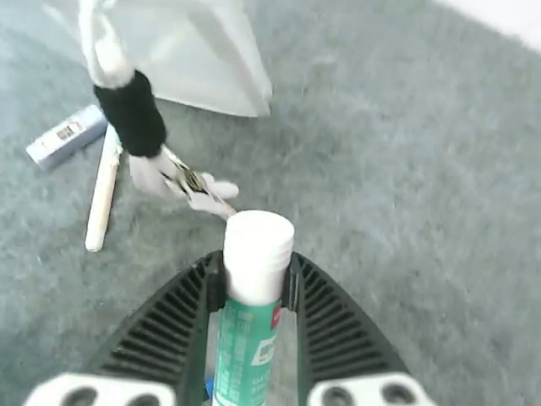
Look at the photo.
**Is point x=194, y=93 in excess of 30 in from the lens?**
No

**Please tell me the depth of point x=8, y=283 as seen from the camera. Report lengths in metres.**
0.263 m

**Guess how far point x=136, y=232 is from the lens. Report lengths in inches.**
11.2 in

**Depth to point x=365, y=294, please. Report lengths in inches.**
10.8 in

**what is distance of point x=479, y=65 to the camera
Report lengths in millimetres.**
379 mm

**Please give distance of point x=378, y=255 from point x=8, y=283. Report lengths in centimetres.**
26.4 cm

